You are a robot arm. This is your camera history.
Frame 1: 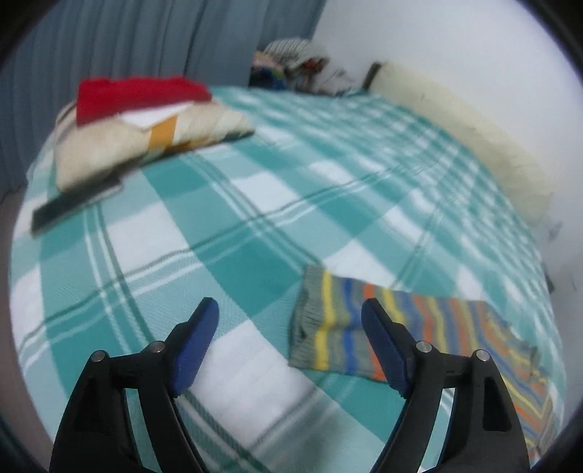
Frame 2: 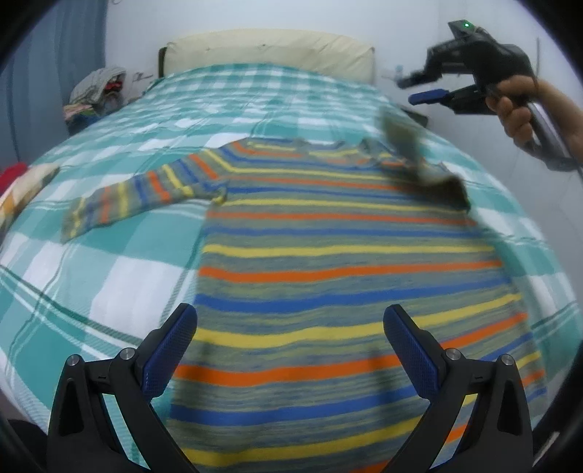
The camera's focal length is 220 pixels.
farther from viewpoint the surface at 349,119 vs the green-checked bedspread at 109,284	the surface at 349,119
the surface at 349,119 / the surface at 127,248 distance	64 cm
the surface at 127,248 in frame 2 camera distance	18 cm
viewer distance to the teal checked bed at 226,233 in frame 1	22 cm
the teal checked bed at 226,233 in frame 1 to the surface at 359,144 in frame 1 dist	58 cm
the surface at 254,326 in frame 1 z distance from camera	16 cm
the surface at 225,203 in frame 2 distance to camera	24 cm
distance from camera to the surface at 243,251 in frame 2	19 cm
